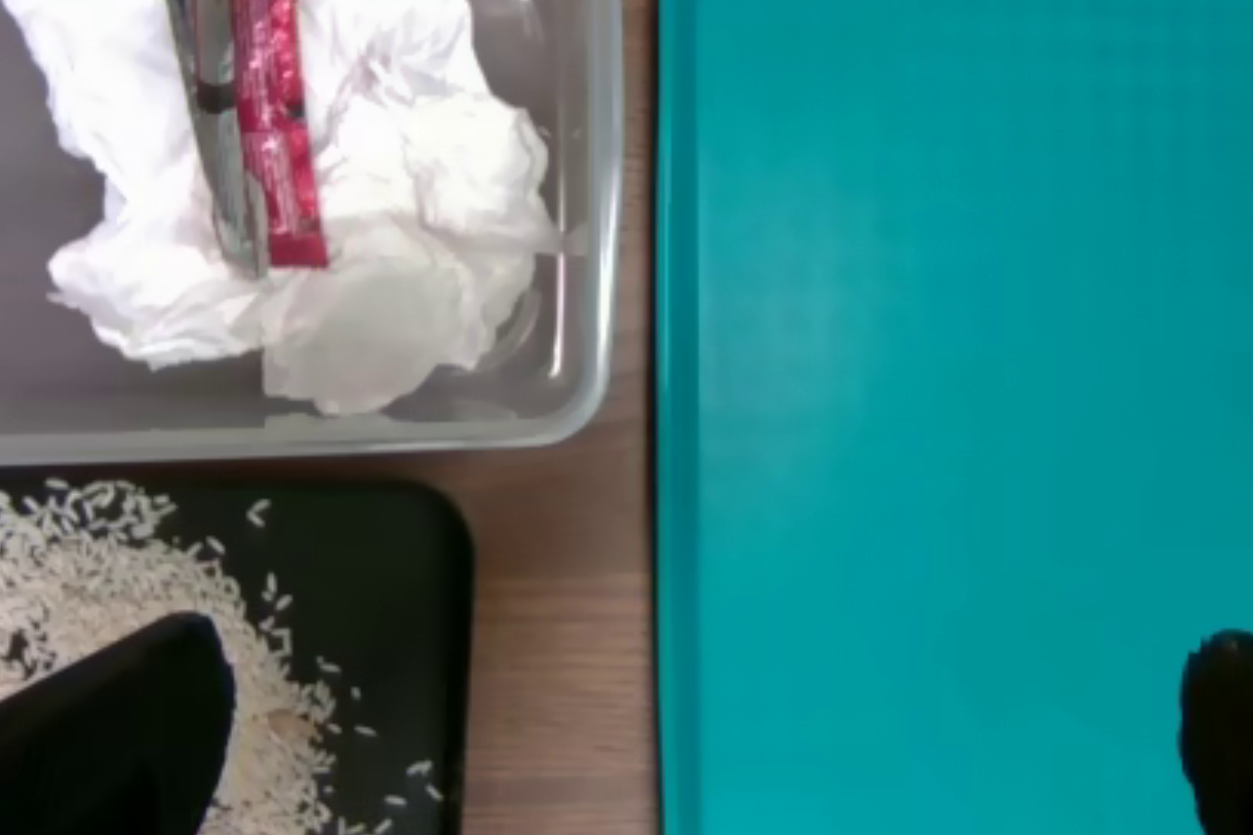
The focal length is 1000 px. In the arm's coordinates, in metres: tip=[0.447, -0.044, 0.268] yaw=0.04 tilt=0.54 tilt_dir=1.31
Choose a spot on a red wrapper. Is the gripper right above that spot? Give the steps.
Red wrapper: at (244, 23)
Where the gripper would land: (577, 450)
Gap right in the picture ≈ -0.096 m
Gap up in the picture ≈ 0.123 m
Picture right, in the arm's axes = (cos(yaw), sin(yaw)) = (cos(0.04), sin(0.04)) = (0.999, 0.040)
Picture up, in the arm's axes = (-sin(yaw), cos(yaw)) = (-0.040, 0.999)
Move = gap right × picture right + gap up × picture up = -0.096 × (0.999, 0.040) + 0.123 × (-0.040, 0.999) = (-0.101, 0.119) m
Target = tip + move = (0.447, -0.044) + (-0.101, 0.119) = (0.346, 0.075) m
Distance to move = √((-0.101)² + 0.119²) = 0.156 m
Lined up (within 0.02 m)? 0.156 ≥ 0.02, so no
